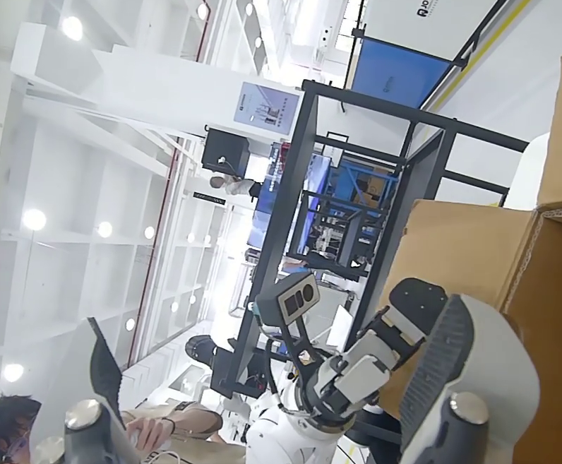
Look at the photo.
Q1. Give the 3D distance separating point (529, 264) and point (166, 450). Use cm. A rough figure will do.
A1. 94

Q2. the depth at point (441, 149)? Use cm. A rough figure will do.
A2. 81

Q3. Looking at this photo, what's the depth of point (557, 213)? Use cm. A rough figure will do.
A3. 25

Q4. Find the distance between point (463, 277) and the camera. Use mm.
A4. 310

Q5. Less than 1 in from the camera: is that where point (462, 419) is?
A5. nope

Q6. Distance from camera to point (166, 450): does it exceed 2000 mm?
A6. nope

